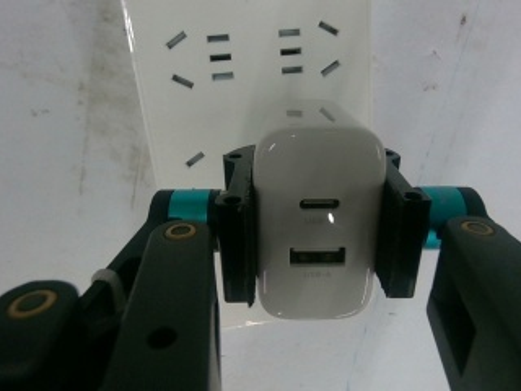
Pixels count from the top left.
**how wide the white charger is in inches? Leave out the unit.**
1.0

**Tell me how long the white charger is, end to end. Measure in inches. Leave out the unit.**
1.8

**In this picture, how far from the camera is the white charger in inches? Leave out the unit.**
3.0

